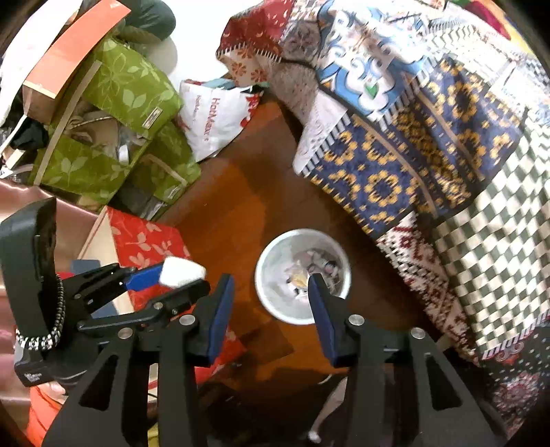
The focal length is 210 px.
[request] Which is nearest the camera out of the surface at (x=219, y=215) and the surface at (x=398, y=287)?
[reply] surface at (x=398, y=287)
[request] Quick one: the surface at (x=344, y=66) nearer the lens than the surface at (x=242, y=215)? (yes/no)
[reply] Yes.
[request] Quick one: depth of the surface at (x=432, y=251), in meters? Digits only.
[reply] 0.188
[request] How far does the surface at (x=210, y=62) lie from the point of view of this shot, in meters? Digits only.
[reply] 0.728
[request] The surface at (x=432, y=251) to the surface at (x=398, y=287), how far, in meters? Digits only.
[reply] 0.355
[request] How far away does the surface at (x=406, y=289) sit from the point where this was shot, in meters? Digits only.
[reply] 0.465
